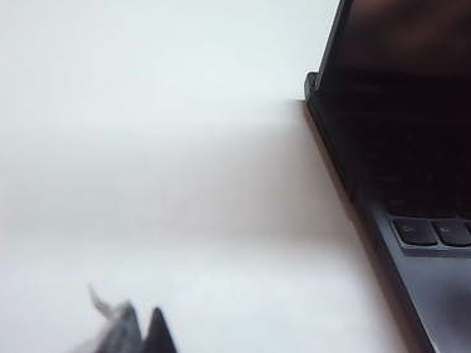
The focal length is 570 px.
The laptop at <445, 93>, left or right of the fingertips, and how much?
I'd say 181 millimeters right.

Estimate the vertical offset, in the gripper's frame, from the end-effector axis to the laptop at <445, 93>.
It's 110 millimeters down.

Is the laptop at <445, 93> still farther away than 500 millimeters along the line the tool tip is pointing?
no

